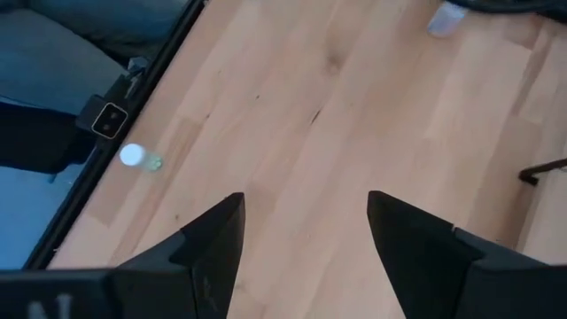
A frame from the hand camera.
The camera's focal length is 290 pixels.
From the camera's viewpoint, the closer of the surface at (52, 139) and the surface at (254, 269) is the surface at (254, 269).
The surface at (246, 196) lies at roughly 39 cm from the camera.
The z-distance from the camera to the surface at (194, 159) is 41 cm.
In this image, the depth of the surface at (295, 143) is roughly 40 cm.
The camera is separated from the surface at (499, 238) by 37 cm.
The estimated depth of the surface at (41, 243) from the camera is 39 cm.
